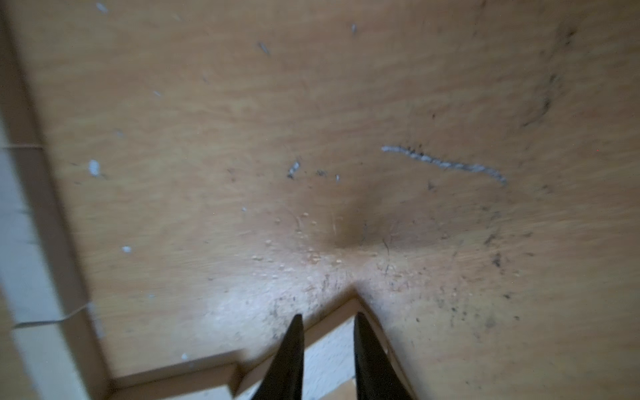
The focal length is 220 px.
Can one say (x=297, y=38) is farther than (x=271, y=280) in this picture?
No

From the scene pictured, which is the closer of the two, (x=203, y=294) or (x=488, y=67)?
(x=488, y=67)

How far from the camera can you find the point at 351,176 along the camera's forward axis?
0.115 metres

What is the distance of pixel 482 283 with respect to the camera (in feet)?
0.399

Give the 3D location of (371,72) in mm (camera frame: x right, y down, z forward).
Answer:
(23, -55, 105)

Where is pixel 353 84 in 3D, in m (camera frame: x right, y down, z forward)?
(0.015, -0.051, 0.107)

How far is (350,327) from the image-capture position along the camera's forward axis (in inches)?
4.54

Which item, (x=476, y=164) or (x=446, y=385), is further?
(x=446, y=385)

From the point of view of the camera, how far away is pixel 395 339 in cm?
13.0

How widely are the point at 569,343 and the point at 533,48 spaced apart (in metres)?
0.149

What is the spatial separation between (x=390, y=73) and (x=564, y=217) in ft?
0.364

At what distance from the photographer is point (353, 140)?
111 millimetres

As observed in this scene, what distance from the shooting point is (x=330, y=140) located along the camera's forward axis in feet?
0.367

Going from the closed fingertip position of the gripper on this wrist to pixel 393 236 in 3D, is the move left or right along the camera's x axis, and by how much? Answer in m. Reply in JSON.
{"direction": "right", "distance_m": 0.037}

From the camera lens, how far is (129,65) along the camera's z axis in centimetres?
11.0

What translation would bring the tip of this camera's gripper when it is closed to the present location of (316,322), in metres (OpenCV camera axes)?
(-0.004, 0.017, 0.036)

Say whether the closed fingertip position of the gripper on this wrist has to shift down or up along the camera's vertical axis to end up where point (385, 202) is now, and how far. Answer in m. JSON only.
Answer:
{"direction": "up", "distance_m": 0.049}

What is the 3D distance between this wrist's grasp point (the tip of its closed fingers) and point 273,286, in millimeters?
44

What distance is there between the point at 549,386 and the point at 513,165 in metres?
0.126

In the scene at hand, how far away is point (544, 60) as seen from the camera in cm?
10.1

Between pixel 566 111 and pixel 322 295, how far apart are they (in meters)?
0.147

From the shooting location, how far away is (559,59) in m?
0.101

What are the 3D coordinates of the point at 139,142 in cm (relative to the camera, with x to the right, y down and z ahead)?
(-9.6, -2.7, 11.6)

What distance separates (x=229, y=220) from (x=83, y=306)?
0.337ft

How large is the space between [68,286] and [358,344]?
162 millimetres
